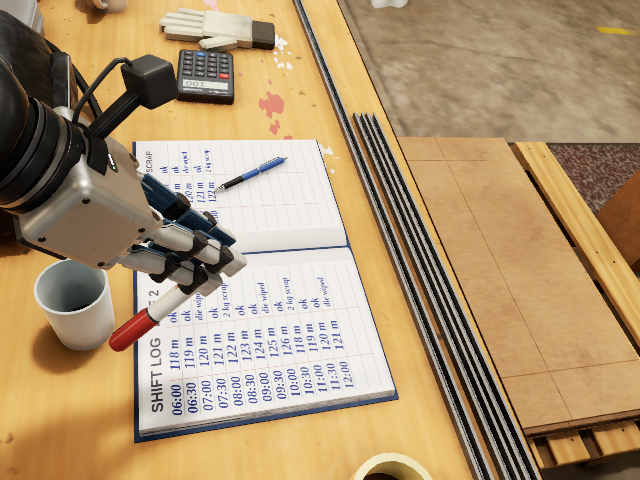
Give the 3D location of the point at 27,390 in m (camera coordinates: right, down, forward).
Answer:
(-0.311, 0.160, 0.532)

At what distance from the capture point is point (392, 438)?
572 millimetres

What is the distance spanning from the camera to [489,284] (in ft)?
4.86

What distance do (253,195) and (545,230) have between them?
4.120ft

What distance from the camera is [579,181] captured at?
2223mm

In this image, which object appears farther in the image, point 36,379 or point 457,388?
point 457,388

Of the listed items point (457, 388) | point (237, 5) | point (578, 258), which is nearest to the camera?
point (457, 388)

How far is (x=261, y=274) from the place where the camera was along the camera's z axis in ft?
2.17

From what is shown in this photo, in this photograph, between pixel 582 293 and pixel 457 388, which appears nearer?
pixel 457 388

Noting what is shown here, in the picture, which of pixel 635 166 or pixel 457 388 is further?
pixel 635 166

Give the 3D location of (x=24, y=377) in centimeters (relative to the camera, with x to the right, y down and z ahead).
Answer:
(-31.8, 14.8, 53.9)

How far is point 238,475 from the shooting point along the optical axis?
0.52m

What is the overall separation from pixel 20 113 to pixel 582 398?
1.42 metres

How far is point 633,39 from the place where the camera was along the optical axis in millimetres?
3271

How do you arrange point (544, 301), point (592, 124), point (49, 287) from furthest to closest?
point (592, 124) → point (544, 301) → point (49, 287)

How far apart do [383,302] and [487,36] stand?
271.9 centimetres

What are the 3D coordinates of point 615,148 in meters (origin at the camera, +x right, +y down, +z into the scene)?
(1.440, -0.446, 2.439)

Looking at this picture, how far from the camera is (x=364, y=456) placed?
21.82 inches

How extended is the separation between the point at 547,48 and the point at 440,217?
1.97 metres

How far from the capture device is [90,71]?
2.855ft

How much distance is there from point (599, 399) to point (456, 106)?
153.2 cm

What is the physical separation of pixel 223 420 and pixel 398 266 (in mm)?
318

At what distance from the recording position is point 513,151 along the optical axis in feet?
6.78
